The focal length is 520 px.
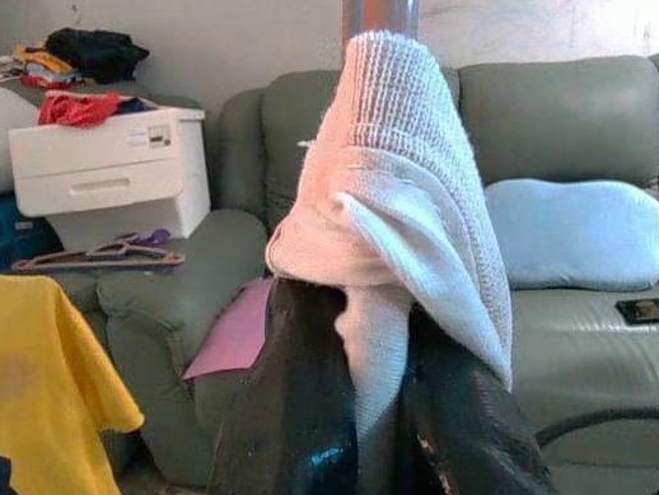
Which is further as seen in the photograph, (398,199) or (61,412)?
(61,412)

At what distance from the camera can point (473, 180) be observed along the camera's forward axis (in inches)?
3.07

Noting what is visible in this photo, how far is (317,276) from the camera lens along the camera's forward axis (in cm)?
7.2

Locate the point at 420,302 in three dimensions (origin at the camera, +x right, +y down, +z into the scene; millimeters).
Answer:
(12, 7, 67)

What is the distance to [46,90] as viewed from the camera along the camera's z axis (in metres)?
1.456

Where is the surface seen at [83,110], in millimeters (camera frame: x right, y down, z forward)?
(-511, -285, 1055)

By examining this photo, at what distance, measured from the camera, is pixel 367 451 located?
6.3 centimetres

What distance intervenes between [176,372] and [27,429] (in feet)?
1.123

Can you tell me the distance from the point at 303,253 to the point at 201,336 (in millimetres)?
931

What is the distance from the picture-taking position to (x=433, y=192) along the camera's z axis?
0.070 metres

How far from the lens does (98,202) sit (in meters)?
1.049

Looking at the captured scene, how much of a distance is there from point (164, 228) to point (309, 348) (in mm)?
1130

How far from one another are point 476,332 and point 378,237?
2.0cm

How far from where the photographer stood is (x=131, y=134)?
3.482 ft

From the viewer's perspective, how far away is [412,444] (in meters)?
0.060

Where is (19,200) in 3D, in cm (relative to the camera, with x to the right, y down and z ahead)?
(-62.9, -9.6, 102.4)

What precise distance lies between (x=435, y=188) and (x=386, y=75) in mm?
18

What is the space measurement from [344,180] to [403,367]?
1.02 inches

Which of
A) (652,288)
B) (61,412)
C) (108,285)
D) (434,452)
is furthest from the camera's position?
(652,288)

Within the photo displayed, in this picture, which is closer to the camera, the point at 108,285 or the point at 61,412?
the point at 61,412

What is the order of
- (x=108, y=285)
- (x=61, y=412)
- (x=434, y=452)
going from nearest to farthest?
(x=434, y=452)
(x=61, y=412)
(x=108, y=285)

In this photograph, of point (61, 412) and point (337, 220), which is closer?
point (337, 220)

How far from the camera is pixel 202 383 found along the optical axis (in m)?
0.908
